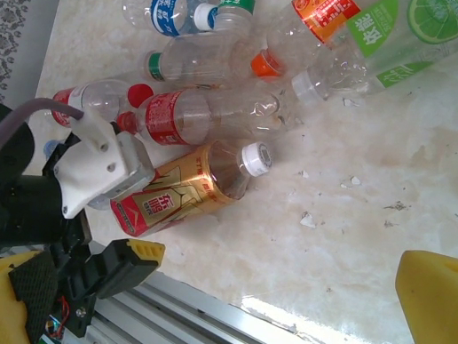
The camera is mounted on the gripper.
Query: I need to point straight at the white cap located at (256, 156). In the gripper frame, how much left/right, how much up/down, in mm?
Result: You'd move 30 millimeters right and 83 millimeters down.
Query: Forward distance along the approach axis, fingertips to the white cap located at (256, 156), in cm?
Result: It's 21.0 centimeters.
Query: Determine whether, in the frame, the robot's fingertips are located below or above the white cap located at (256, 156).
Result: The robot's fingertips appear below the white cap located at (256, 156) in the frame.
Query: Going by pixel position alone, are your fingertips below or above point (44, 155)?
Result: In the picture, the fingertips are below point (44, 155).
